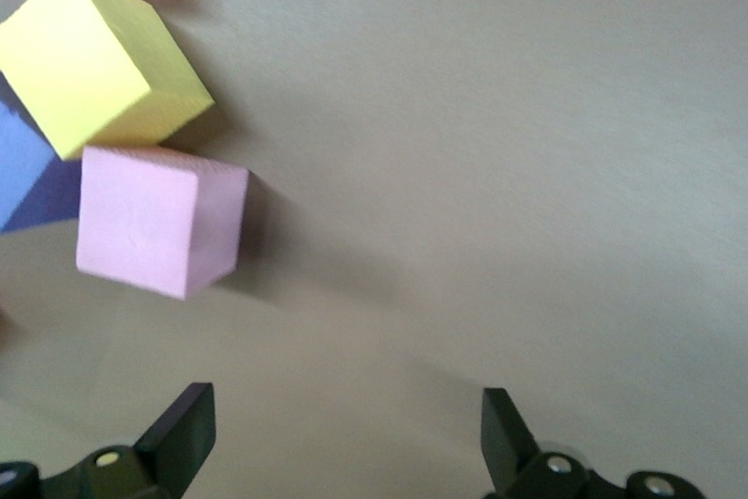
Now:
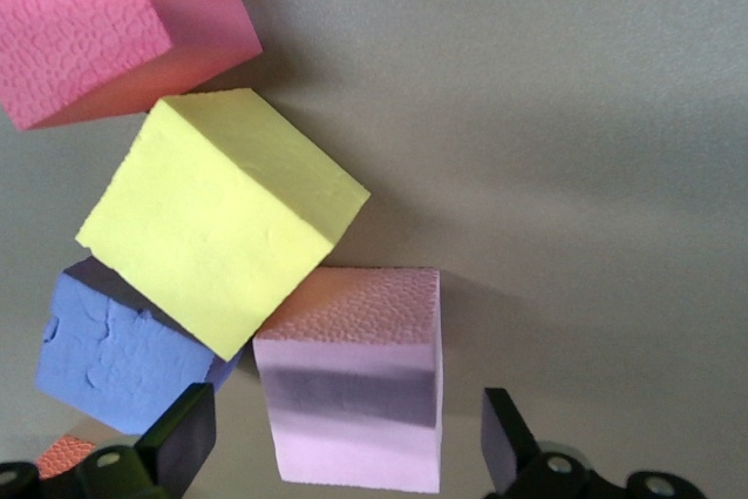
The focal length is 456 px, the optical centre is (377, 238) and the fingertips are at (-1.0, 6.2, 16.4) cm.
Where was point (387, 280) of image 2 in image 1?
[206, 160]
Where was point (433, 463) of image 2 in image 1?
[183, 271]
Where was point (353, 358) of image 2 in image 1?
[146, 175]
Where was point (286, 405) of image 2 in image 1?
[94, 204]
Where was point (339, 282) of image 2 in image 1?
[171, 153]
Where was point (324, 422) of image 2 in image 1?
[117, 223]
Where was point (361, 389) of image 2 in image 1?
[147, 202]
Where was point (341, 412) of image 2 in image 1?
[130, 218]
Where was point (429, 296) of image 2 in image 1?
[224, 170]
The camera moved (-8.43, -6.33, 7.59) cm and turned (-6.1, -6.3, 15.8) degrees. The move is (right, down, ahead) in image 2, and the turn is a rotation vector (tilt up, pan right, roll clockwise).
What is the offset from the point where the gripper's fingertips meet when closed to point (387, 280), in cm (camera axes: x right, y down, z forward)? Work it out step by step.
Same point in image 1: (206, 160)
Lens distortion: small
Corrected for the turn = (206, 160) rotated by (6.1, 6.3, -15.8) degrees = (237, 156)
Parallax in x = 237 − 387 = -150 px
Pixels from centre = 237 − 377 = -140 px
Depth = (focal length × move right − pixels from centre × move ahead) / parallax = (456 × (-8.43) − (-140) × 7.59) / (-150) = (-3844.08 − (-1062.6)) / (-150) = -2781.48 / (-150) = 18.5 cm
Right of the camera = (x − centre x) × depth / focal length = (387 − 377) × 18.5 / 456 = 0.4 cm
Down from the camera = (y − centre y) × depth / focal length = (280 − 238) × 18.5 / 456 = 1.7 cm
From the fingertips = (right, down, depth) − fingertips = (0.4, 1.7, 18.5) − (-1.0, 6.2, 16.4) = (1.4, -4.5, 2.1) cm
Between the fingers? no
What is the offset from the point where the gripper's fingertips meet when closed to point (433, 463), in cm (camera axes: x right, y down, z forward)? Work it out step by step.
Same point in image 1: (183, 271)
Lens distortion: small
Corrected for the turn = (183, 271) rotated by (6.1, 6.3, -15.8) degrees = (249, 265)
Parallax in y = 265 − 463 = -198 px
Pixels from centre = 265 − 238 = 27 px
Depth = (focal length × move down − pixels from centre × move ahead) / parallax = (456 × (-6.33) − 27 × 7.59) / (-198) = (-2886.48 − 204.93) / (-198) = -3091.41 / (-198) = 15.6 cm
Right of the camera = (x − centre x) × depth / focal length = (433 − 377) × 15.6 / 456 = 1.9 cm
Down from the camera = (y − centre y) × depth / focal length = (463 − 238) × 15.6 / 456 = 7.7 cm
From the fingertips = (right, down, depth) − fingertips = (1.9, 7.7, 15.6) − (-1.0, 6.2, 16.4) = (2.9, 1.5, -0.8) cm
Between the fingers? maybe
